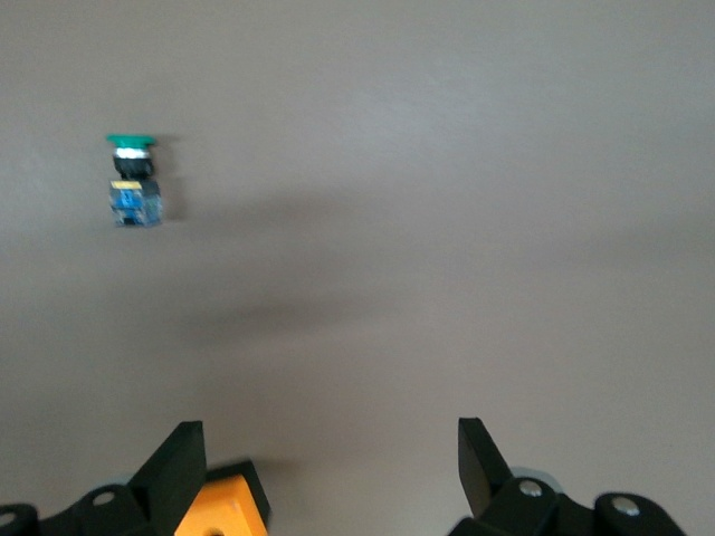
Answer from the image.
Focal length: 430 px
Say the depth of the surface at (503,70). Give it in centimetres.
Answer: ~38.8 cm
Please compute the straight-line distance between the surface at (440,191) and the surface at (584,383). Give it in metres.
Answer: ~0.263 m
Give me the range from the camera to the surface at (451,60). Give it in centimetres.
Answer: ~38.5 cm
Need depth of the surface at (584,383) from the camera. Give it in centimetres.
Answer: ~46.4 cm
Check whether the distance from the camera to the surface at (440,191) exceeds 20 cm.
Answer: yes
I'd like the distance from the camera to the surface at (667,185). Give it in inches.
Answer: ~16.3 in
